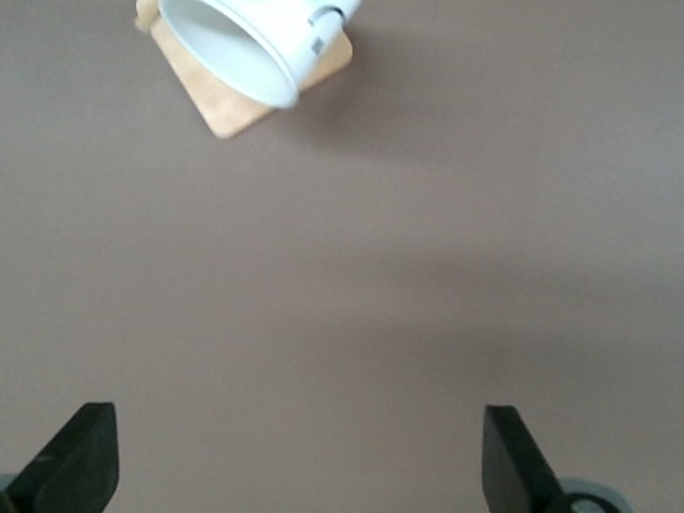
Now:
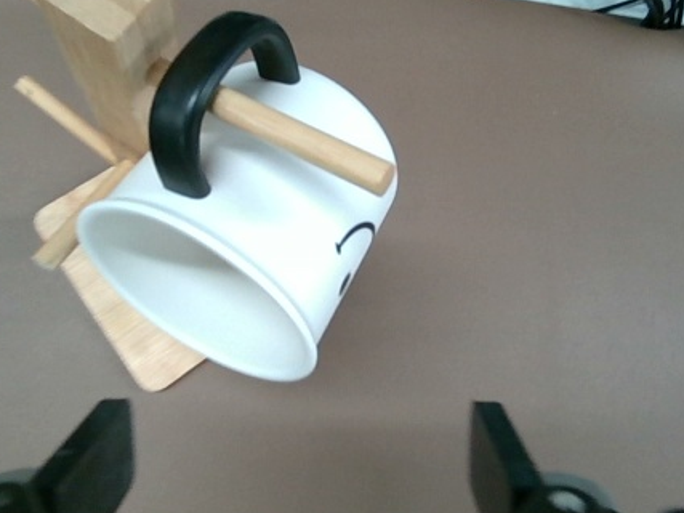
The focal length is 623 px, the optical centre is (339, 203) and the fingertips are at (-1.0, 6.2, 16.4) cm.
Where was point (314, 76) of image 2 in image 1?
out of view
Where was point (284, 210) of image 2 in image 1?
out of view
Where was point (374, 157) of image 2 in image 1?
out of view
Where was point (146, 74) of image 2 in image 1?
out of view
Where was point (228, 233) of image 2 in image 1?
[242, 11]
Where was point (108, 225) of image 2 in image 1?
[176, 4]
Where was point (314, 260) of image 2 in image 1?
[294, 29]
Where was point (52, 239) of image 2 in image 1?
[146, 11]
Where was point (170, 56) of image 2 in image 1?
out of view
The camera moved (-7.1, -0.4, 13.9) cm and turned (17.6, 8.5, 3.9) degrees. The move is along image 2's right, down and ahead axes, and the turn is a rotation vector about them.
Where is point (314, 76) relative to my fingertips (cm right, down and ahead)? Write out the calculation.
In image 1: out of view, so can't triangulate
Estimated depth: about 22.9 cm
Right of the camera = (x - centre x) * depth / focal length = (314 - 339) * 22.9 / 623 = -0.9 cm
Down from the camera = (y - centre y) * depth / focal length = (76 - 203) * 22.9 / 623 = -4.7 cm
Offset = (right, down, depth) - fingertips = (-0.9, -4.7, 22.9) - (-1.0, 6.2, 16.4) = (0.1, -10.9, 6.5) cm
Between the fingers? no
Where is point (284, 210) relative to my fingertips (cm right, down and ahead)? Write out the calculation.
In image 1: out of view, so can't triangulate
Estimated depth: about 19.7 cm
Right of the camera = (x - centre x) * depth / focal length = (284 - 339) * 19.7 / 623 = -1.7 cm
Down from the camera = (y - centre y) * depth / focal length = (210 - 203) * 19.7 / 623 = 0.2 cm
Offset = (right, down, depth) - fingertips = (-1.7, 0.2, 19.7) - (-1.0, 6.2, 16.4) = (-0.7, -6.0, 3.3) cm
Between the fingers? no
